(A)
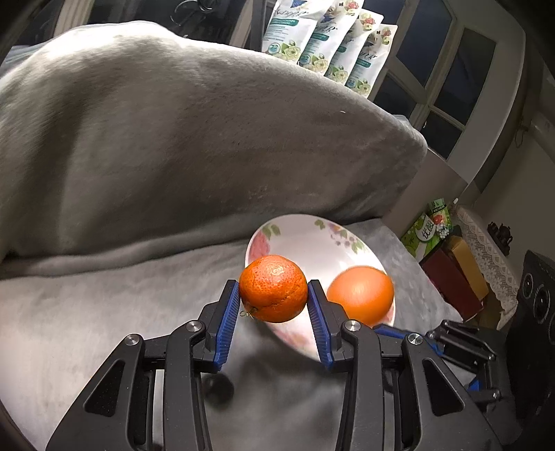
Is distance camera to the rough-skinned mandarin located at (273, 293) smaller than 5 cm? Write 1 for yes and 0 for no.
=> 0
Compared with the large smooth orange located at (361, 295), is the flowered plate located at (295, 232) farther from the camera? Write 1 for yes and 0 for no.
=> 1
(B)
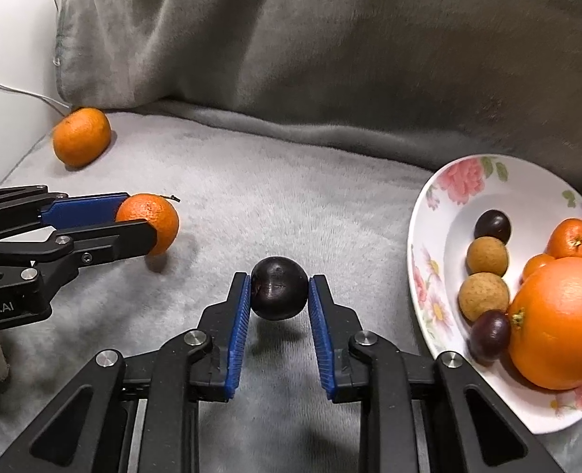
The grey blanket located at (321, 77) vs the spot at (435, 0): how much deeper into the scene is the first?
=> Along the optical axis, the grey blanket located at (321, 77) is offset behind the spot at (435, 0) by 7.9 cm.
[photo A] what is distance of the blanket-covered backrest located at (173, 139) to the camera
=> The blanket-covered backrest located at (173, 139) appears at a camera distance of 12.2 cm.
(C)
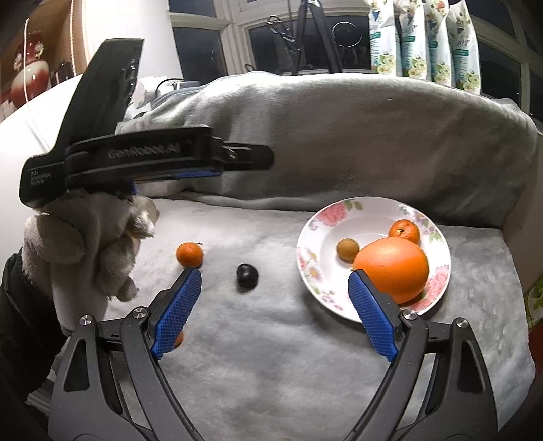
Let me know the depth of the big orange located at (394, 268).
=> The big orange located at (394, 268) is at a depth of 14.6 cm.
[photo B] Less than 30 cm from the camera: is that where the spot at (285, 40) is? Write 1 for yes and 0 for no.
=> 1
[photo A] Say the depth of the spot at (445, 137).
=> The spot at (445, 137) is at a depth of 119.8 cm.
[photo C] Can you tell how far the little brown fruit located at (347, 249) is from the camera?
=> By my estimate, the little brown fruit located at (347, 249) is 21.8 cm from the camera.
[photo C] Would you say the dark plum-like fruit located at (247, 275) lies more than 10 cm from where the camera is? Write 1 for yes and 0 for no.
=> 1
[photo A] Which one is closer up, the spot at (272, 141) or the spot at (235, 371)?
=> Of the spot at (272, 141) and the spot at (235, 371), the camera is closer to the spot at (235, 371).
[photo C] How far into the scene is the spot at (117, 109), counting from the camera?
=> The spot at (117, 109) lies at roughly 9.8 cm from the camera.
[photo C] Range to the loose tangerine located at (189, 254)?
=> The depth of the loose tangerine located at (189, 254) is 24.7 cm.
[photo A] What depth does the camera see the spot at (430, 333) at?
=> The spot at (430, 333) has a depth from the camera of 11.2 cm.
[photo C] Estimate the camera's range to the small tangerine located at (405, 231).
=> The small tangerine located at (405, 231) is at a depth of 20.1 cm.
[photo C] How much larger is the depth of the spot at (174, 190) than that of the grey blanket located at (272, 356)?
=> Behind the grey blanket located at (272, 356), at a greater camera distance, sits the spot at (174, 190), by 24.1 cm.
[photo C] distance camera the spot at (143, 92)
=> Measured from the camera, the spot at (143, 92) is 30.0 cm away.
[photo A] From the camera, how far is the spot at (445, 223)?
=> The range from the camera to the spot at (445, 223) is 53.7 cm.
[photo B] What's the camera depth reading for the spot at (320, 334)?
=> From where the picture was taken, the spot at (320, 334) is about 9.1 cm away.
